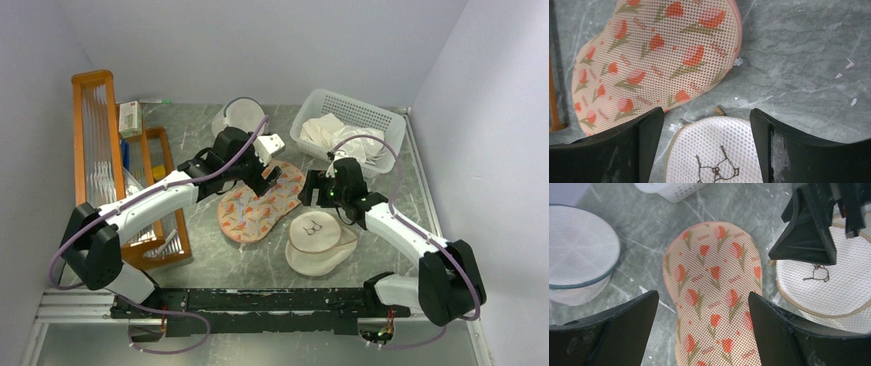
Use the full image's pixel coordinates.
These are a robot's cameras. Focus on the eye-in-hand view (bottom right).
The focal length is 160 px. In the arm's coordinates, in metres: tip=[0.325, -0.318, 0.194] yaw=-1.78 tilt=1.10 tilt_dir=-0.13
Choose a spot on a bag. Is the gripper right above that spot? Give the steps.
Bag: at (712, 282)
Where the gripper would land: (717, 301)
Gap right in the image: about -0.009 m
Gap up in the image: about 0.034 m
Image right, in the arm's axes = (cos(yaw), sin(yaw)) = (cos(-1.78), sin(-1.78)) = (-0.208, -0.978)
Image up, in the arm's axes = (-sin(yaw), cos(yaw)) = (0.978, -0.208)
Move = gap right * image right + gap up * image up = -0.009 * (-0.208, -0.978) + 0.034 * (0.978, -0.208) = (0.035, 0.002) m
Target = tip + move = (0.325, -0.318) + (0.035, 0.002) = (0.360, -0.316) m
Distance to move = sqrt(0.035^2 + 0.002^2) = 0.035 m
Lined up (within 0.02 m)? 0.035 >= 0.02, so no
